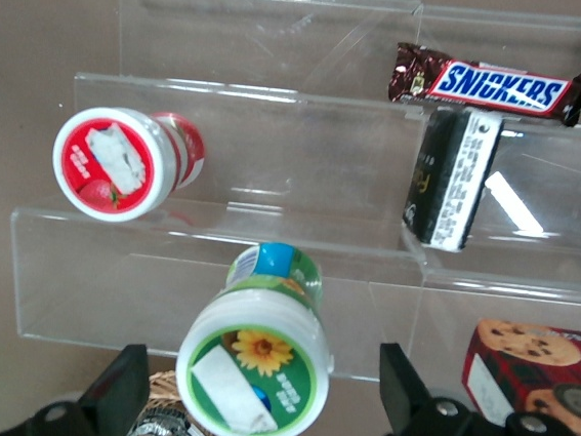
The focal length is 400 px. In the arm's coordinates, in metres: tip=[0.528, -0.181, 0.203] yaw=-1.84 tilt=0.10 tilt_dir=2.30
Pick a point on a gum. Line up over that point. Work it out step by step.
Gum: at (257, 369)
Spot straight below the gripper: (265, 347)
Offset right in the image ~ 0.000 m
Offset up in the image ~ 0.003 m
Image right, in the arm's axes = (cos(yaw), sin(yaw)) = (cos(-1.84), sin(-1.84)) = (-0.266, -0.964)
Image up, in the arm's axes = (-sin(yaw), cos(yaw)) = (0.964, -0.266)
Move = offset right * image right + offset up * image up = 0.000 * (-0.266, -0.964) + 0.003 * (0.964, -0.266) = (0.003, -0.001) m
Target = tip + move = (0.528, -0.181) + (0.003, -0.001) = (0.531, -0.182) m
Length of the move = sqrt(0.003**2 + (-0.001)**2) = 0.003 m
Lined up already (within 0.02 m)? 0.003 < 0.02, so yes
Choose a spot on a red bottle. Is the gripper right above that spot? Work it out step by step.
Red bottle: at (121, 163)
Spot straight below the gripper: (265, 347)
Offset right in the image ~ -0.071 m
Offset up in the image ~ 0.070 m
Image right, in the arm's axes = (cos(yaw), sin(yaw)) = (cos(-1.84), sin(-1.84)) = (-0.266, -0.964)
Image up, in the arm's axes = (-sin(yaw), cos(yaw)) = (0.964, -0.266)
Move = offset right * image right + offset up * image up = -0.071 * (-0.266, -0.964) + 0.070 * (0.964, -0.266) = (0.086, 0.050) m
Target = tip + move = (0.528, -0.181) + (0.086, 0.050) = (0.614, -0.131) m
Length of the move = sqrt(0.086**2 + 0.050**2) = 0.099 m
Lined up (within 0.02 m)? 0.099 >= 0.02, so no
